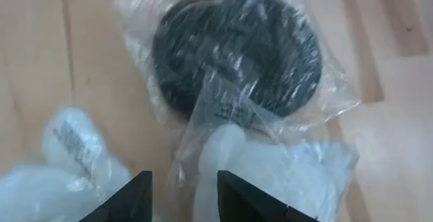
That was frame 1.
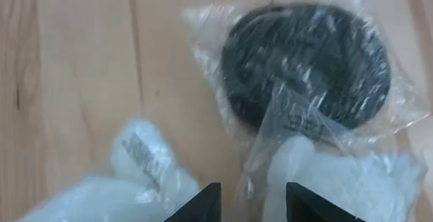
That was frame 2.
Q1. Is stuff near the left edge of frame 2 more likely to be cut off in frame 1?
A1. yes

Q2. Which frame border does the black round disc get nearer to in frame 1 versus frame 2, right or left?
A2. left

